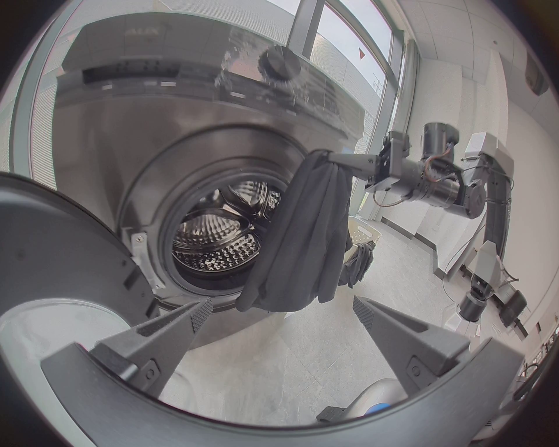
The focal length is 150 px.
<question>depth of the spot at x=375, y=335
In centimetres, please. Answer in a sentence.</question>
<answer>It's roughly 6.6 cm from the lens.</answer>
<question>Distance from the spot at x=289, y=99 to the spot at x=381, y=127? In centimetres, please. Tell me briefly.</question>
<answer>About 199.2 cm.</answer>
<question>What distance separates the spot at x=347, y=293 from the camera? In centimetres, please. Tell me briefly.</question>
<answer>Looks like 87.0 cm.</answer>
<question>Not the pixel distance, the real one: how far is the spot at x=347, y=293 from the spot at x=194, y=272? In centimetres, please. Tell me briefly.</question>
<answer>89.9 cm</answer>
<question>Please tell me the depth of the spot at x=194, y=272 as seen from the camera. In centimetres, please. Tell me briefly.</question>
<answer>Maybe 33.3 cm.</answer>
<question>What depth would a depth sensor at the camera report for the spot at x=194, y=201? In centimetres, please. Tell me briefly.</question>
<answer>About 20.6 cm from the camera.</answer>
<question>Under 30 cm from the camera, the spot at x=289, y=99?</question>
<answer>yes</answer>
